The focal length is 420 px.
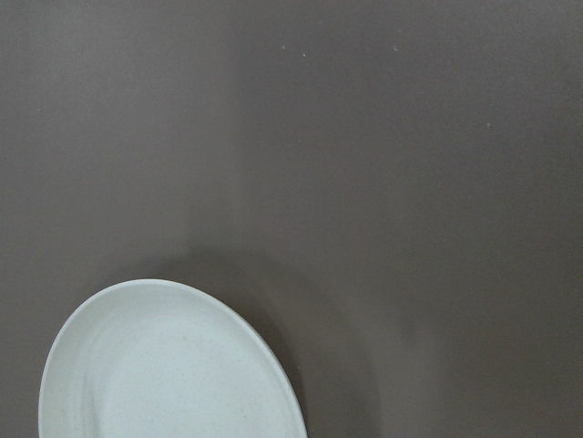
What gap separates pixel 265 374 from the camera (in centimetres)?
25.4

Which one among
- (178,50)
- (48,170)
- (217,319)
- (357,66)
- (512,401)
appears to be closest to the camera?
(512,401)

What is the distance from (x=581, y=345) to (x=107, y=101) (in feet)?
1.107

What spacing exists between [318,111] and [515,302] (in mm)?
149

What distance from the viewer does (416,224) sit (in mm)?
229

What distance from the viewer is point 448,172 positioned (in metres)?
0.223

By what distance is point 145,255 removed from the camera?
303 mm

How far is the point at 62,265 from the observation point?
335 millimetres

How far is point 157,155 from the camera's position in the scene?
0.299m

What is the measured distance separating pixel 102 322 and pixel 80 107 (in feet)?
0.549

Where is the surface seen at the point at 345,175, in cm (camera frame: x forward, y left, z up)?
(24.5, -3.1, 2.4)

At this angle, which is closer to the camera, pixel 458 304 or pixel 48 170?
pixel 458 304

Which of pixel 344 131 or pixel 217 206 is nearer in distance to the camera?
pixel 344 131

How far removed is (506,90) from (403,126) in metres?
0.053

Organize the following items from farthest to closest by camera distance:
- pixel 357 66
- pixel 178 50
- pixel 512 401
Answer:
pixel 178 50 → pixel 357 66 → pixel 512 401

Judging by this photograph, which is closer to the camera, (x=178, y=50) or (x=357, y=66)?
(x=357, y=66)

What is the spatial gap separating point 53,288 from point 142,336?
0.333ft

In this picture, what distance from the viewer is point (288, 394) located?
0.232m

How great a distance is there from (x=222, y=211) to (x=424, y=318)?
141mm

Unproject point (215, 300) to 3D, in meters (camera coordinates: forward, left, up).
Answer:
(0.250, 0.045, -0.049)

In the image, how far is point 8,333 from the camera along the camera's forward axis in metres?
0.360

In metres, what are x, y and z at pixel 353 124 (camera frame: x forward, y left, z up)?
(0.243, -0.036, 0.054)

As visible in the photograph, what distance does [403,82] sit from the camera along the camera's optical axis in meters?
0.233
